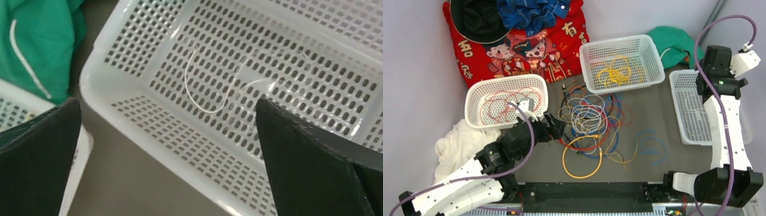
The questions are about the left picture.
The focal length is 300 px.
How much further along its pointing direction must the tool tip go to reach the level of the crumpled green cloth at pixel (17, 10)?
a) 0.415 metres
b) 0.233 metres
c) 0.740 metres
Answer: b
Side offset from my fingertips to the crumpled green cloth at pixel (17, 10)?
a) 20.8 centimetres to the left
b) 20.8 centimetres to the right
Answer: a
